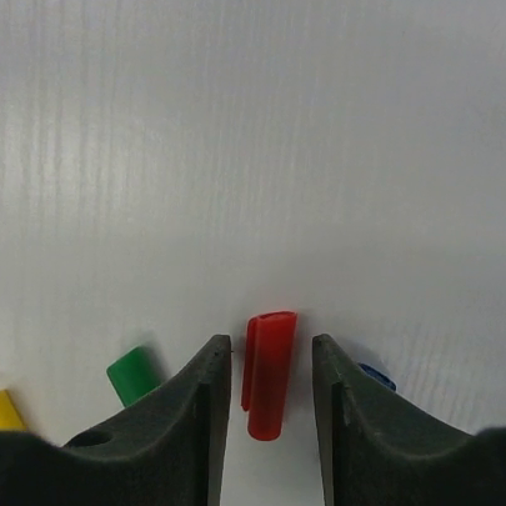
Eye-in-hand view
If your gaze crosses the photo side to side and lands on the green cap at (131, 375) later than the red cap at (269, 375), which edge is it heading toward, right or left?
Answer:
left
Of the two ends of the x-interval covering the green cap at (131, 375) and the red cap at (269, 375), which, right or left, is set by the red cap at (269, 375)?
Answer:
right
